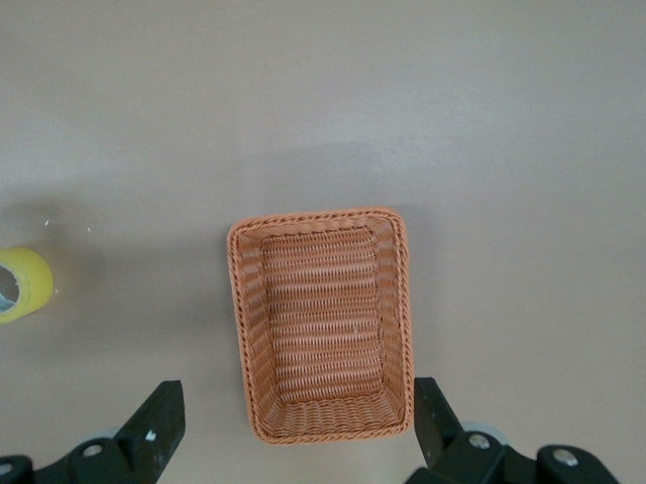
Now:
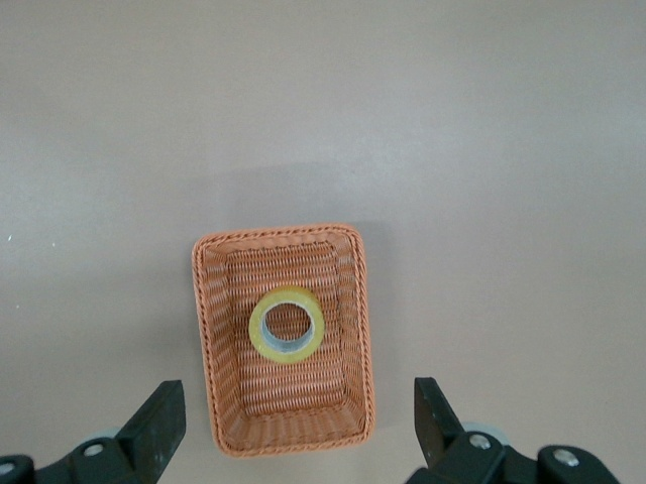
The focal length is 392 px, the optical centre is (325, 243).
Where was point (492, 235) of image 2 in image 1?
[542, 219]
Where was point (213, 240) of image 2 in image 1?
[249, 225]
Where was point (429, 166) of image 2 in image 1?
[476, 146]
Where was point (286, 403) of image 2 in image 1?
[322, 391]
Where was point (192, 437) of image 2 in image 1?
[229, 422]
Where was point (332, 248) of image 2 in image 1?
[371, 233]
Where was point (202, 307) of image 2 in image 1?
[238, 293]
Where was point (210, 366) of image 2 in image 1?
[246, 353]
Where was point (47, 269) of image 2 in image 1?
[83, 254]
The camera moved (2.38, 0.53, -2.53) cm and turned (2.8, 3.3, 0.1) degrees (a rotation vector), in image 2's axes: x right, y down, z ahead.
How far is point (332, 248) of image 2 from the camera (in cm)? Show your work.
In image 1: (371, 233)
Lens distortion: small
Corrected for the turn = (371, 233) rotated by (-2.8, -3.3, -0.1) degrees = (348, 252)
Shift in x = 348 - 332 = 16 px
Pixels from centre = 348 - 325 = 23 px
Depth = (focal length * move right - pixels from centre * move ahead) / shift = (392 * 2.38 - 23 * (-2.53)) / 16 = (932.96 - (-58.19)) / 16 = 991.15 / 16 = 61.9 cm
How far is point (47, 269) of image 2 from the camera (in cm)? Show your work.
In image 1: (83, 254)
Lens distortion: small
Corrected for the turn = (83, 254) rotated by (-2.8, -3.3, -0.1) degrees = (50, 274)
Shift in y = 274 - 269 = 5 px, too small to triangulate
Depth ≈ 60.6 cm
